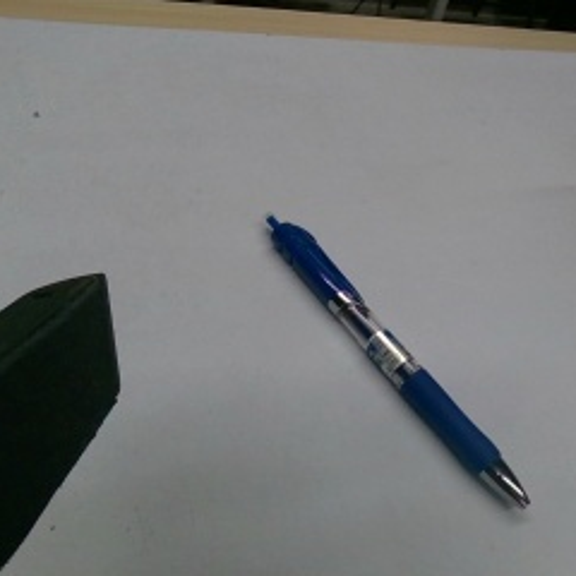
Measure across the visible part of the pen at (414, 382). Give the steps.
Physical size: about 14.8 cm
Edges: (270, 217), (521, 505)
Size in the image = sqrt((521 - 270)^2 + (505 - 217)^2) = 382 px
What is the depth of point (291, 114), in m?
0.30
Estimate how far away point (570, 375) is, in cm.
21.2
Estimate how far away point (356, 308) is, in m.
0.20
